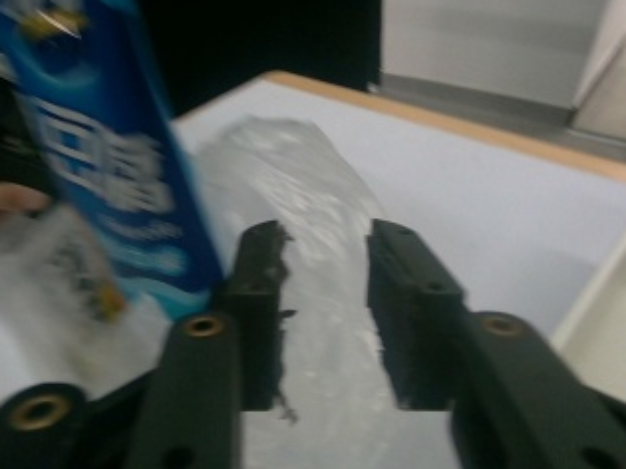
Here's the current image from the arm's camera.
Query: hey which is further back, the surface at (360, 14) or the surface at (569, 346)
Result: the surface at (360, 14)
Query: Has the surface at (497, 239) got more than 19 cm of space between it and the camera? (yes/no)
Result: yes
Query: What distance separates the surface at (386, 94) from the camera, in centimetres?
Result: approx. 185.6 cm
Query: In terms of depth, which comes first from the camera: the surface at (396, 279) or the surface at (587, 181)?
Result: the surface at (396, 279)
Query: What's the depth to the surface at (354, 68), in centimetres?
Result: approx. 139.5 cm
